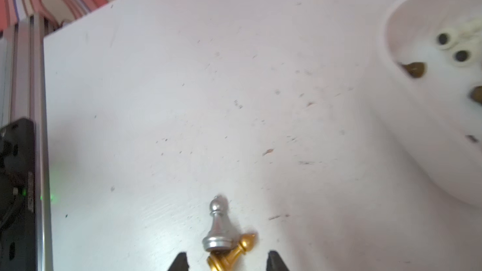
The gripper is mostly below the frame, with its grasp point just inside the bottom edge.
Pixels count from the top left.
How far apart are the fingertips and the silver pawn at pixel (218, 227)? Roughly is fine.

~102 mm

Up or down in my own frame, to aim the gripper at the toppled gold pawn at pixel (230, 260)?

down

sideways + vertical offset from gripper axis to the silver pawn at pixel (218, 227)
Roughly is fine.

left by 10 mm / down by 65 mm

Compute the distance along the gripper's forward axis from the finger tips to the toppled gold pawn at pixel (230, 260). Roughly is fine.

~56 mm

